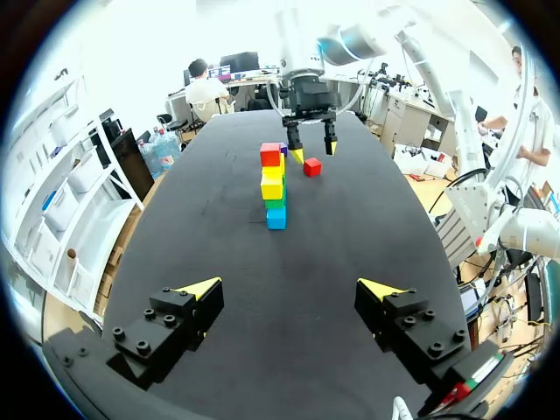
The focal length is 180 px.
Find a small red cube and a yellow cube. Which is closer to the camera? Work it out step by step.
Small red cube: at (311, 165), depth ≈ 40.8 cm
Yellow cube: at (271, 181), depth ≈ 27.6 cm
Depths: 27.6 < 40.8
Closer to the camera: yellow cube
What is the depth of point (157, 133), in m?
1.622
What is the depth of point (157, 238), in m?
0.309
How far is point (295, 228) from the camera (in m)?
0.329
